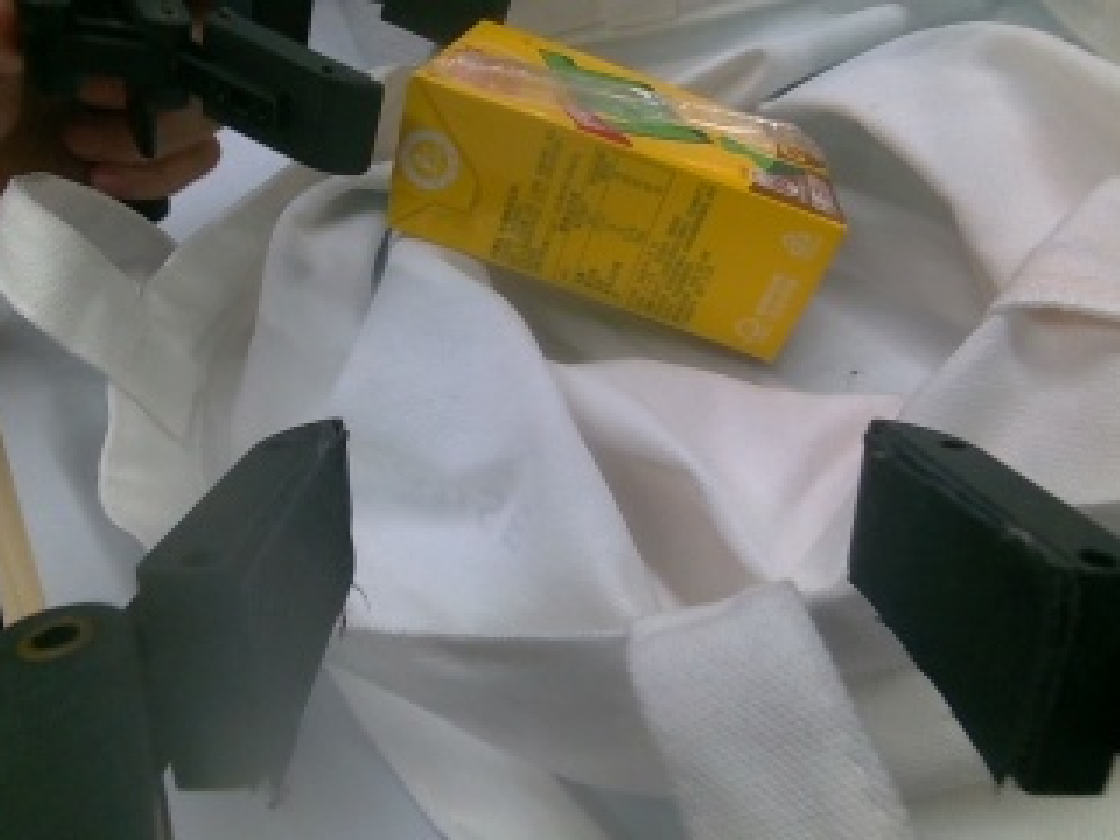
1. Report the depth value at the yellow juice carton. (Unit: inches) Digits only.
7.2
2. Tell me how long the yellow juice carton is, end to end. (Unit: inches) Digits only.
4.3
